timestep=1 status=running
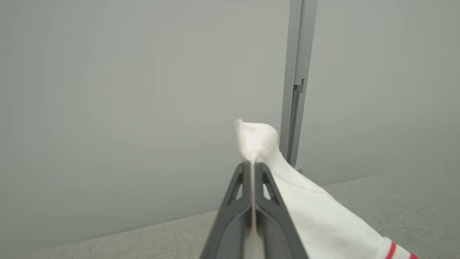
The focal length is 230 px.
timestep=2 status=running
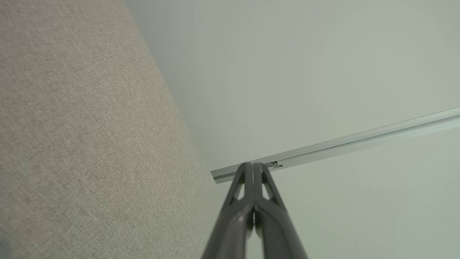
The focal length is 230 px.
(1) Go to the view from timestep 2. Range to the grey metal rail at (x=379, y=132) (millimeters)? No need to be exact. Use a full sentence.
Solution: The camera is separated from the grey metal rail at (x=379, y=132) by 699 mm.
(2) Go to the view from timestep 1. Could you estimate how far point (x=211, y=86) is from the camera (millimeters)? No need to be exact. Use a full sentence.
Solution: From the lens, point (x=211, y=86) is about 530 mm away.
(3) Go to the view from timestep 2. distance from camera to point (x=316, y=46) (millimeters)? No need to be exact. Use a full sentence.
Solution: Relative to the camera, point (x=316, y=46) sits at a depth of 634 mm.
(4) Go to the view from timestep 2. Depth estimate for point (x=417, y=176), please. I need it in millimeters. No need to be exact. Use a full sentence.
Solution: Looking through the camera, point (x=417, y=176) is about 745 mm away.
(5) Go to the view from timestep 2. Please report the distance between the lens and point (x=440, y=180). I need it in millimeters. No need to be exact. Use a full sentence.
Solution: The z-distance from the camera to point (x=440, y=180) is 741 mm.
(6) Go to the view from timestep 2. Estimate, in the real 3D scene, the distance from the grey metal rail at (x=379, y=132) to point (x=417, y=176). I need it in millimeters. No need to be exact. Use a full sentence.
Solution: The estimated distance from point (x=417, y=176) to the grey metal rail at (x=379, y=132) is 264 mm.
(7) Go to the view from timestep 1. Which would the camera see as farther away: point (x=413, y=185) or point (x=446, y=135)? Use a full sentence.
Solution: Depth comparison of point (x=413, y=185) and point (x=446, y=135): the farther is point (x=446, y=135).
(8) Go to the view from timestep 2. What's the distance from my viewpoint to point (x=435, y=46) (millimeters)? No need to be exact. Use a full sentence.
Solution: By my estimate, point (x=435, y=46) is 562 mm from the camera.
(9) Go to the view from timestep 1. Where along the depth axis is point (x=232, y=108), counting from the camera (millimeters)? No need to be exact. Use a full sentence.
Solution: Point (x=232, y=108) has a depth from the camera of 558 mm.
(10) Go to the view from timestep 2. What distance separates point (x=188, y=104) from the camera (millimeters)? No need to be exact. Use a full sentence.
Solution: Seen from the camera, point (x=188, y=104) lies at a depth of 744 mm.
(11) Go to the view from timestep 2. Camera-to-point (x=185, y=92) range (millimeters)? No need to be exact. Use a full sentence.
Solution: The depth of point (x=185, y=92) is 731 mm.
